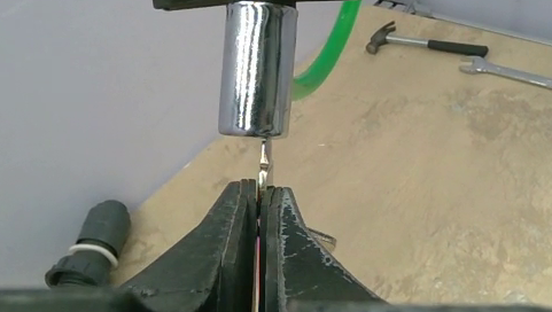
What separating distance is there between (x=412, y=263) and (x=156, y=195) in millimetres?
336

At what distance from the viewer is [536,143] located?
1.758 ft

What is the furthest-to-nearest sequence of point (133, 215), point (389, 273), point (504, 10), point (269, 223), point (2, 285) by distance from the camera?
point (504, 10), point (133, 215), point (2, 285), point (389, 273), point (269, 223)

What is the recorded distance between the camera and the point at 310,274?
0.081 metres

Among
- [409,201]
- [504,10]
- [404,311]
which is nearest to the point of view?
[404,311]

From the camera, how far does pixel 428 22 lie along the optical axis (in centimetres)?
73.7

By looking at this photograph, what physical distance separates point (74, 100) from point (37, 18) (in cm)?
9.6

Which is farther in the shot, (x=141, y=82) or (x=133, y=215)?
(x=133, y=215)

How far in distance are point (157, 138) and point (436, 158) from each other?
1.125 ft

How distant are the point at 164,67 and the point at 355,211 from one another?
0.934ft

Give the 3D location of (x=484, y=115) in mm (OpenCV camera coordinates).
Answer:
(250, -49, 583)

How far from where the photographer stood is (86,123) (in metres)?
0.564

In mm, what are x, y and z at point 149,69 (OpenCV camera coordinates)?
(-151, -104, 590)

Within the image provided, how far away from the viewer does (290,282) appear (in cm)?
7.8

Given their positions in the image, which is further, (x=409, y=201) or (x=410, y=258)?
(x=409, y=201)

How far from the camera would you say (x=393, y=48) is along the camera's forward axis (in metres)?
0.717

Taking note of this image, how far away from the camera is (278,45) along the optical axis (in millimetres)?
141

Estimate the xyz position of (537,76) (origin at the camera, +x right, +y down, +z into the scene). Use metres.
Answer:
(0.322, -0.098, 0.593)

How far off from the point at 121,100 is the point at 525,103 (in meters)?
0.478

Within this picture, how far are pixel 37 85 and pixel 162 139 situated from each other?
0.567 ft

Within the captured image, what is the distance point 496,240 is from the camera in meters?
0.479

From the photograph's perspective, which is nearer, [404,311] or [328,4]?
[404,311]

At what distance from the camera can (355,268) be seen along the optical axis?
50.4 cm
